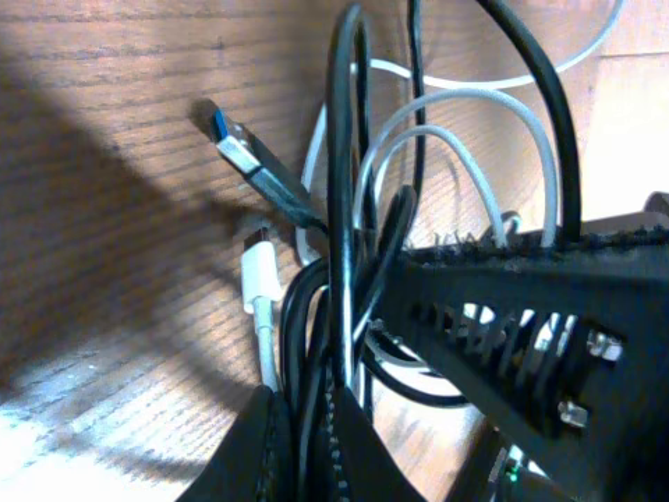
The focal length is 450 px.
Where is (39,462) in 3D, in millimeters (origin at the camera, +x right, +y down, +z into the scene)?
(-61, 44, 89)

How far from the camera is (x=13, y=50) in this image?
73mm

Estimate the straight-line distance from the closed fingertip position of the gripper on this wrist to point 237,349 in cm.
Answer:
4.6

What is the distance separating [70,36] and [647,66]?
0.841m

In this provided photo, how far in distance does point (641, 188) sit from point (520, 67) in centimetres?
54.7

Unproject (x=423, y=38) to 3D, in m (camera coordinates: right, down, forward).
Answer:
(0.039, -0.095, 0.205)

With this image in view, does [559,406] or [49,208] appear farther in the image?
[559,406]

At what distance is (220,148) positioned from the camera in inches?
4.52

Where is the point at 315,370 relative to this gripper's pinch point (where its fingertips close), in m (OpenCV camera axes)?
(0.004, -0.009, 0.001)

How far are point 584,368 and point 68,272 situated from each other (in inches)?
4.42

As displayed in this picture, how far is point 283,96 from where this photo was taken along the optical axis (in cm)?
13.4

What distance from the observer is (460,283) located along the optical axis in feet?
0.403

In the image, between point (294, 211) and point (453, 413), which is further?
point (453, 413)

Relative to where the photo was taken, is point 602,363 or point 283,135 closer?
point 602,363

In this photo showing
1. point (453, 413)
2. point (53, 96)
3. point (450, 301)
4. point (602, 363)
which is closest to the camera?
point (53, 96)

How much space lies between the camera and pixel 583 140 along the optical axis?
752 mm

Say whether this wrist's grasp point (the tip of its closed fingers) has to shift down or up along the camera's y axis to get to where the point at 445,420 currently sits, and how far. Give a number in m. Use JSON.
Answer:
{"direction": "down", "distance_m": 0.093}

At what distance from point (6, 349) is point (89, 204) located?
0.032m

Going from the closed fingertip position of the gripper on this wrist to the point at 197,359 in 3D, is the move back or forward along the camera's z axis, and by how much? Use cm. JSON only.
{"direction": "forward", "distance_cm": 2.7}

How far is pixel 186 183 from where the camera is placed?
0.357ft

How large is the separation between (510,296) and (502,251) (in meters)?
0.017

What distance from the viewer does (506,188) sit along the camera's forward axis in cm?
38.1

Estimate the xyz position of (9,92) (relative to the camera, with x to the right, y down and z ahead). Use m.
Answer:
(-0.056, -0.027, 0.074)

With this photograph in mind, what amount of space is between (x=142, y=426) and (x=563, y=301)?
104 mm

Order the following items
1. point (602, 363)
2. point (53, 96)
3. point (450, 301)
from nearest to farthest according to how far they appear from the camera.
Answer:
1. point (53, 96)
2. point (602, 363)
3. point (450, 301)

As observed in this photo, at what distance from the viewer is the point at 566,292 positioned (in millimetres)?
102

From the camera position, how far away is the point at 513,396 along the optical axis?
118 millimetres
